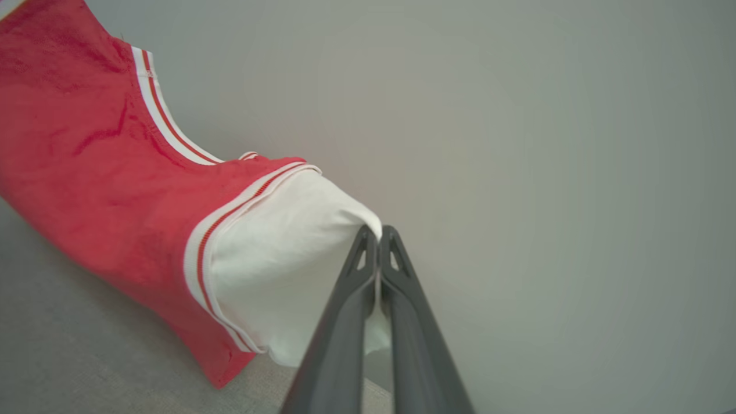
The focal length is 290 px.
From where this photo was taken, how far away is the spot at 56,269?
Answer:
about 26.6cm
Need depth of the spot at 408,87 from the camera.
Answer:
about 29.3cm
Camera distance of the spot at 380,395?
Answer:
about 31.3cm
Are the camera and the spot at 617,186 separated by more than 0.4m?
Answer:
nope
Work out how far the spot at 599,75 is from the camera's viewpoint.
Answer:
about 22.0cm
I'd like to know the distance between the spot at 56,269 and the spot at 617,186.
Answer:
about 53.8cm
